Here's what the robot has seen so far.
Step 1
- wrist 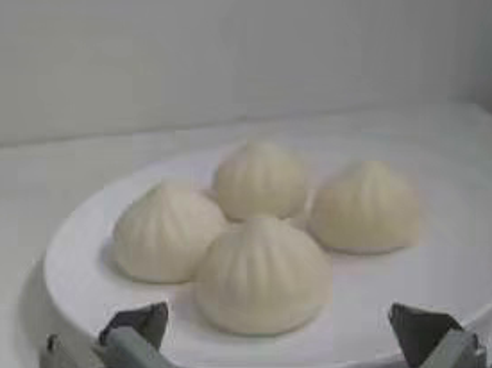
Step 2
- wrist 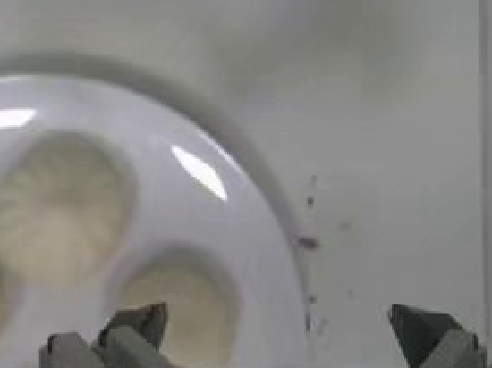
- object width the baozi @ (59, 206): 7.8 centimeters
